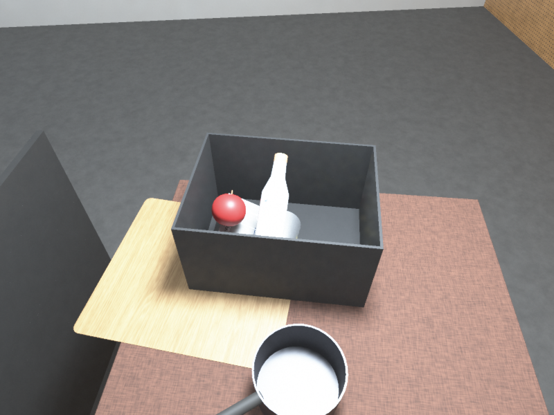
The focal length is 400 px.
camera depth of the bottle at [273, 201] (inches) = 34
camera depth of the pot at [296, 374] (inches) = 32
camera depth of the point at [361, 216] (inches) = 41
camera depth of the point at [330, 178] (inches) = 40
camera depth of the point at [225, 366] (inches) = 32
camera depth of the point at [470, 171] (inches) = 93
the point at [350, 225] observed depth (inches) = 42
